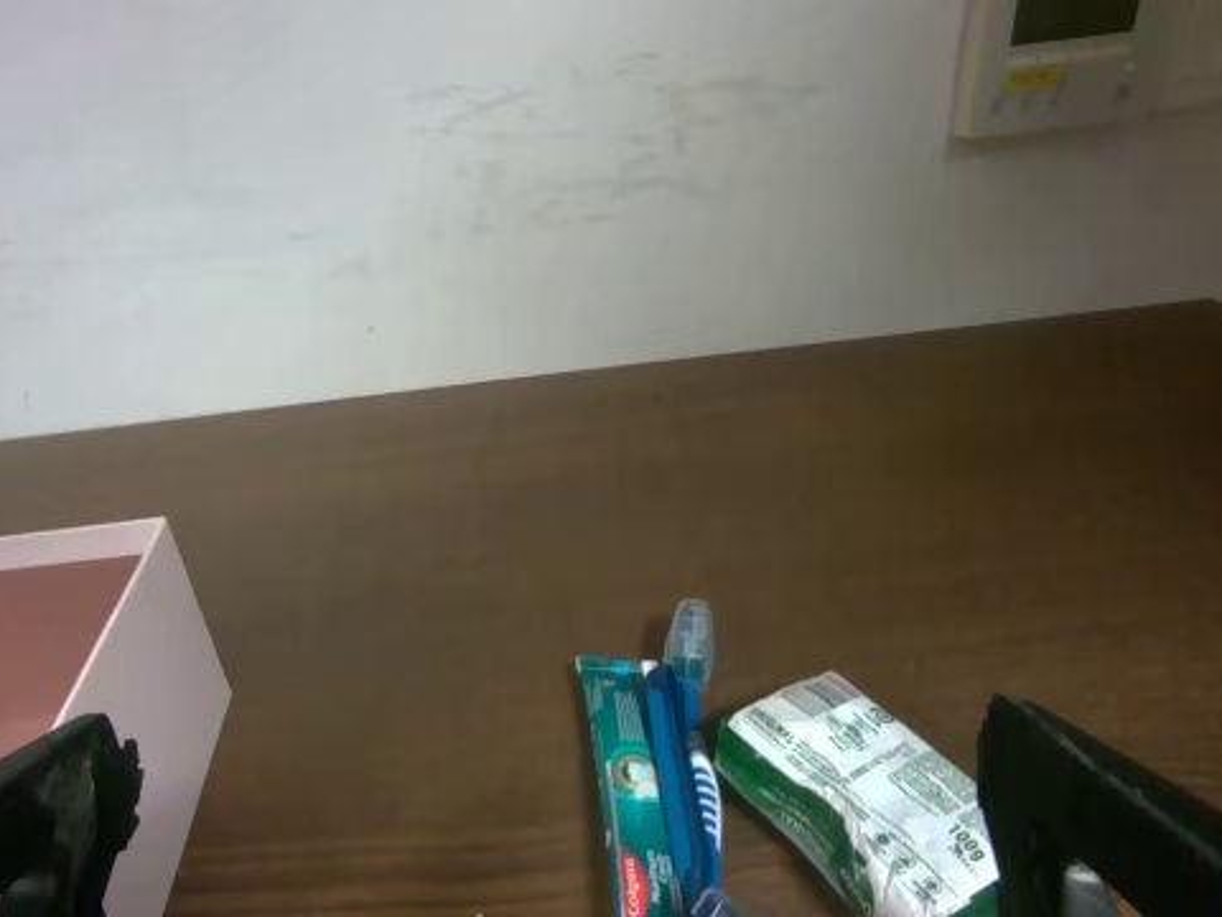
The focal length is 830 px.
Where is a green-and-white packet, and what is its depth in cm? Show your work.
Position in the image: (869, 801)
Opposite edges: (815, 862), (930, 747)
Size in the image = sqrt((930 - 815)**2 + (862 - 747)**2) = 163 px
Actual size ~ 5.1 cm
Distance from the camera = focal length * actual size / size in the image = 830 * 5.1 / 163 = 26.0 cm
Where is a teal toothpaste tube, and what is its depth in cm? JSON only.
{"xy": [614, 676], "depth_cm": 33.1}
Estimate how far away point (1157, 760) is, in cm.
28.1
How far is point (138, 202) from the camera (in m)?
0.553
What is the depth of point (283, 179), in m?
0.552
